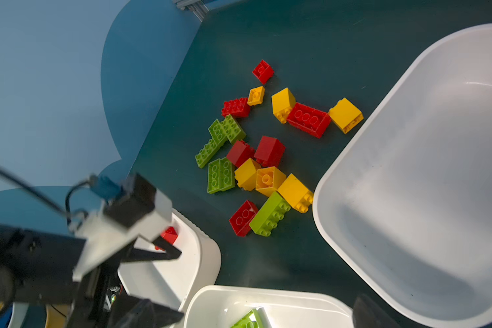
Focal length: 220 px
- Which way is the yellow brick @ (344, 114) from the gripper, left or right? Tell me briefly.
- The lateral correction needed for the yellow brick @ (344, 114) is to the right.
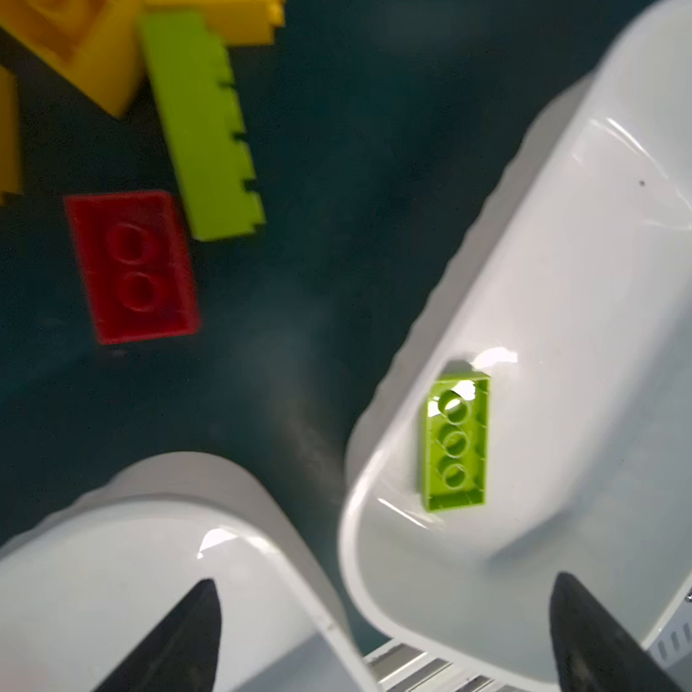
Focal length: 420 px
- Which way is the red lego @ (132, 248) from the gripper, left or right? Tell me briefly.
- The lateral correction needed for the red lego @ (132, 248) is to the left.
